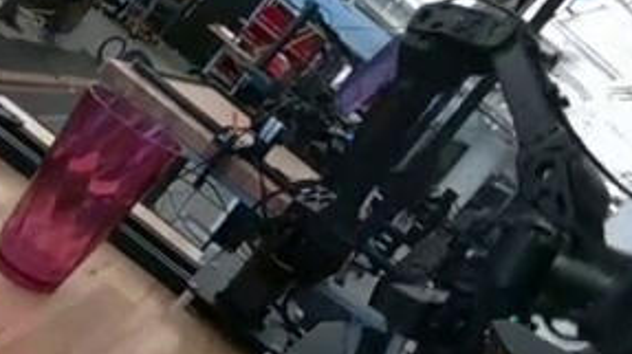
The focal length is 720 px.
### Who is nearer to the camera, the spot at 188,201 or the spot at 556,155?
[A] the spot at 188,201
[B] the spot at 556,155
[B]

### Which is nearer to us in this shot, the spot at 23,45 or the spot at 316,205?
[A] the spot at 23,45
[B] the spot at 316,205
[B]

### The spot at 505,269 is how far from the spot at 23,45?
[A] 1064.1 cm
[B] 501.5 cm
[B]

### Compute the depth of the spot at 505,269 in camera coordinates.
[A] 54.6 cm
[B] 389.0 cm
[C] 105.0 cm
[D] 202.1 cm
[A]

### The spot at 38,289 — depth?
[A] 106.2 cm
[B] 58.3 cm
[B]

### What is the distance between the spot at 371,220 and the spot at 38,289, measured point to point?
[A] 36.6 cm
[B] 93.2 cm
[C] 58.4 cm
[A]

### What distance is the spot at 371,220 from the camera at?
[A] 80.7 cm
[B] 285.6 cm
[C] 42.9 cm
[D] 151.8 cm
[A]

